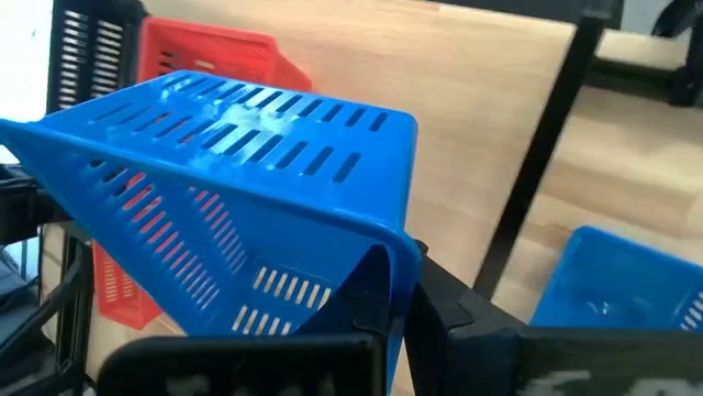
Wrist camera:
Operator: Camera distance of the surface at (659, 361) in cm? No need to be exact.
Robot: approx. 4 cm
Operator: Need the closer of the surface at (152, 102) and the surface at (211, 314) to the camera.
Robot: the surface at (152, 102)
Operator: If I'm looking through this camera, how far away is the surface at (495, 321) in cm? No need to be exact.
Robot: approx. 6 cm
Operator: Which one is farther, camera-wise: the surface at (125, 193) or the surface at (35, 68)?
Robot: the surface at (35, 68)
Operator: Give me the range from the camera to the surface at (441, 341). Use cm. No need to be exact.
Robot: approx. 6 cm
